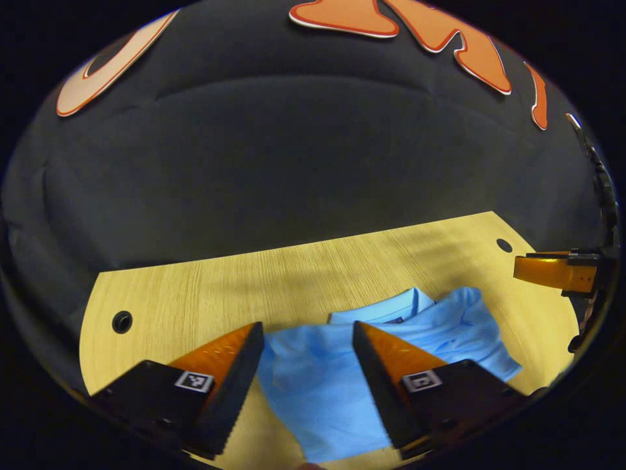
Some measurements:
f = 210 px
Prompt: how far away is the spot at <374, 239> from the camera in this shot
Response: approx. 39.1 cm

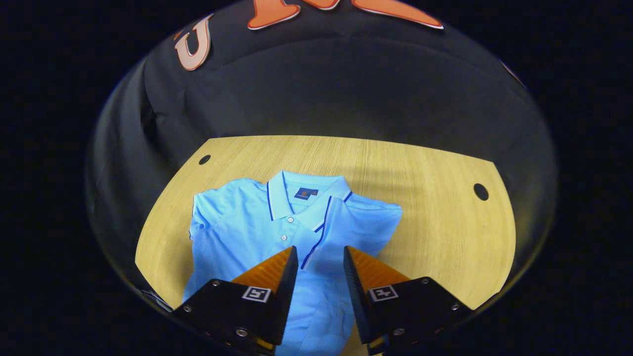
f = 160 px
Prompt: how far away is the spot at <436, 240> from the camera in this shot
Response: approx. 18.1 cm

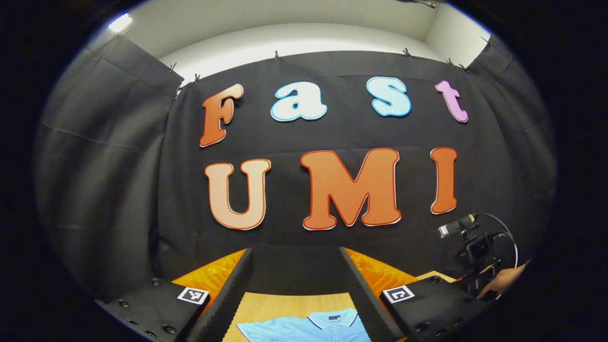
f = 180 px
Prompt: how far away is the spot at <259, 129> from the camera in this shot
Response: approx. 70.9 cm

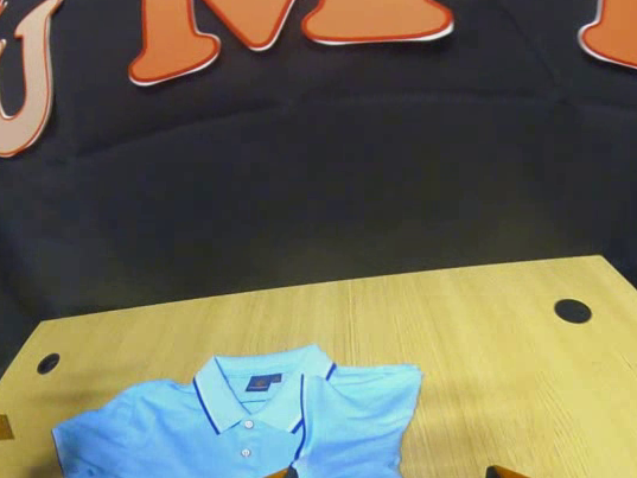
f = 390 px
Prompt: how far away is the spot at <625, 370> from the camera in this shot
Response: approx. 27.7 cm

